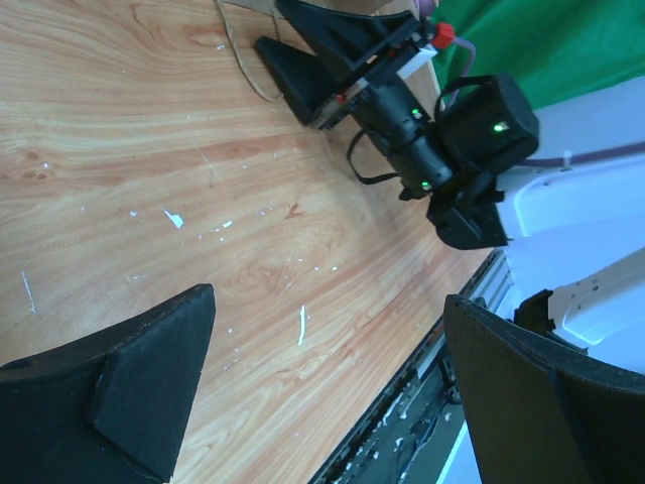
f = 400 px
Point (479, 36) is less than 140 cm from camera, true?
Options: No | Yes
Yes
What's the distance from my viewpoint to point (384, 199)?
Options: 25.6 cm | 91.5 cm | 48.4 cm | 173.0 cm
48.4 cm
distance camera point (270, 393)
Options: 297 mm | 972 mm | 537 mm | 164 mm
297 mm
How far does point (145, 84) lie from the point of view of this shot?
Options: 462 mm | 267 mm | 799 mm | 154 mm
267 mm
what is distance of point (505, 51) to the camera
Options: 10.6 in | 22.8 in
22.8 in
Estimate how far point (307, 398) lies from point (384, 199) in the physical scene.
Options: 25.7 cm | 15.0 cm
25.7 cm
